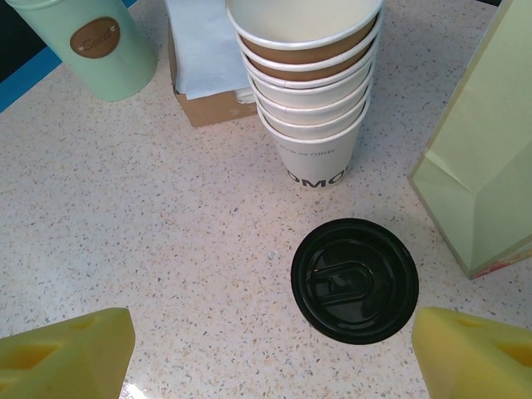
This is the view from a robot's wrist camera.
In the wrist cam view, is the pale green paper bag at [490, 141] up or down from where the gripper points, and by how much?
=> up: 1.5 cm
Would you say the black lid at [355, 280] is left or right of the gripper?
[A] left
[B] right
=> [B] right
depth of the pale green paper bag at [490, 141]
[A] 14.8 cm
[B] 20.9 cm
=> [B] 20.9 cm
